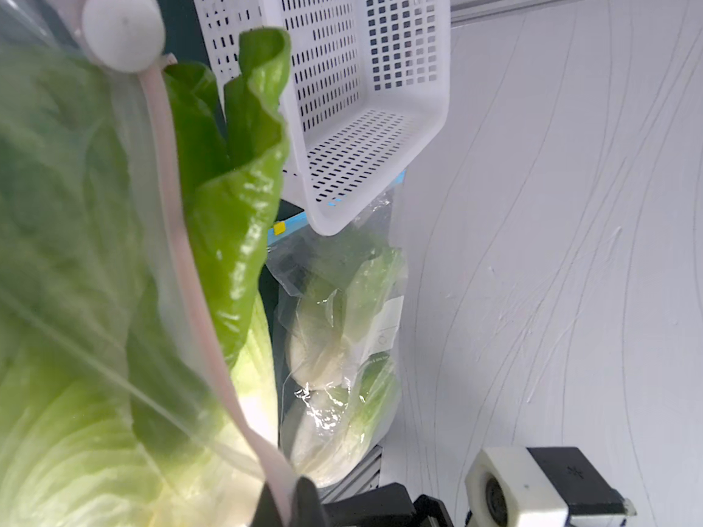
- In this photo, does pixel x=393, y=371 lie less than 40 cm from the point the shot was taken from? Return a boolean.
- false
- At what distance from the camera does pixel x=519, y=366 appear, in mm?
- 690 mm
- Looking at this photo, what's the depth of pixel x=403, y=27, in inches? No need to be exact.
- 21 in
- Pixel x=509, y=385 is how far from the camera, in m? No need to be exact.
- 0.70 m
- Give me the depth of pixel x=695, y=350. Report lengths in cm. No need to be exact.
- 60 cm
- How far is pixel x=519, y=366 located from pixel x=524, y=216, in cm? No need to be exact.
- 22 cm
